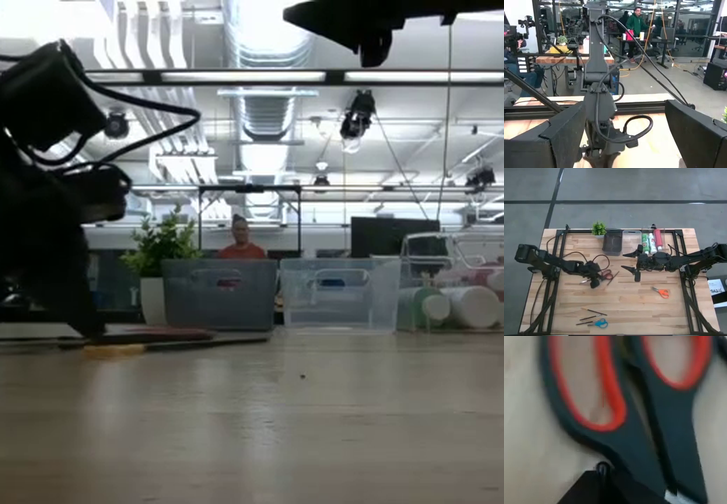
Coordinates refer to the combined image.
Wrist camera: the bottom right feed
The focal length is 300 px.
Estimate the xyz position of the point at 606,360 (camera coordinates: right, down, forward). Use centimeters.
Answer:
(-0.4, -2.3, 11.6)

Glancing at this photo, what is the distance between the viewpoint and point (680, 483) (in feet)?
0.370

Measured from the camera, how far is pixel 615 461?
4.24 inches

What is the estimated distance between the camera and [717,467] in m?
0.121

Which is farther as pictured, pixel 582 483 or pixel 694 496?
pixel 694 496

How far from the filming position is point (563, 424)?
0.105m

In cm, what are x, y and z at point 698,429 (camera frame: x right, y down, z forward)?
(3.2, 0.4, 12.4)

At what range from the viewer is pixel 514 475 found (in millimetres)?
99

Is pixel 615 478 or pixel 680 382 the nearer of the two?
pixel 615 478

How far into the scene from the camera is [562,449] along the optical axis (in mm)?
106

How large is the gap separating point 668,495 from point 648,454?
0.017 m

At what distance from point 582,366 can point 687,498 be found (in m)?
0.064

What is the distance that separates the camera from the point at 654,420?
0.117 meters

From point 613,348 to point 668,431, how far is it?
3.8 cm

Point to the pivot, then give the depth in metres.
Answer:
(604,471), 0.107 metres

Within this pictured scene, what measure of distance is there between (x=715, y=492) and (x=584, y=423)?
0.057m

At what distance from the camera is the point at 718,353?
13.7 centimetres
